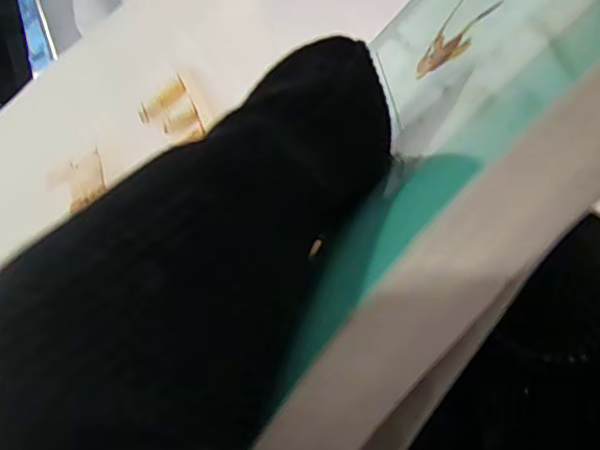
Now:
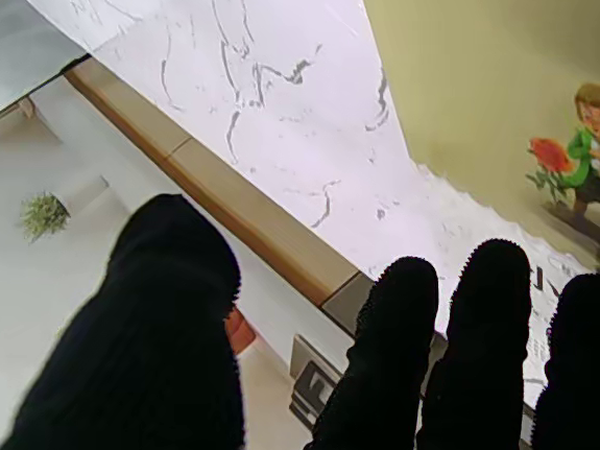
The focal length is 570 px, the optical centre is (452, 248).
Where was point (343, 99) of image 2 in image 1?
out of view
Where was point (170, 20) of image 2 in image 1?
out of view
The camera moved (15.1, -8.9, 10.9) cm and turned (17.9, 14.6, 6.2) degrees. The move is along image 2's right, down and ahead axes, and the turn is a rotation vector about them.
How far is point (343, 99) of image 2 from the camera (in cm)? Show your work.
Same point in image 1: out of view, so can't triangulate
Depth by eye: about 21.7 cm
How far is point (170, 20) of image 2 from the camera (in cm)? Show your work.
Same point in image 1: out of view, so can't triangulate
Depth by eye: about 31.2 cm
